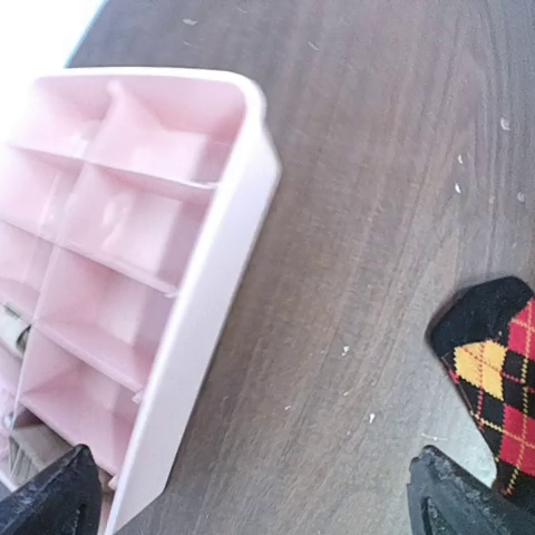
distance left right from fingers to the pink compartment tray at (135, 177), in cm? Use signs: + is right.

-8.3

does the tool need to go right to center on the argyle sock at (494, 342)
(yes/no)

Yes

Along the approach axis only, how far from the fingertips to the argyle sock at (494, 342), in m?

0.106

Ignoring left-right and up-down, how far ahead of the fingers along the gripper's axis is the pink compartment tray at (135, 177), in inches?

7.5

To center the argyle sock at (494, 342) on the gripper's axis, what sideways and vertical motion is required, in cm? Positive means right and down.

15.3, 3.4

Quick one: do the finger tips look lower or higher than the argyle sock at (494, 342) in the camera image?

Lower

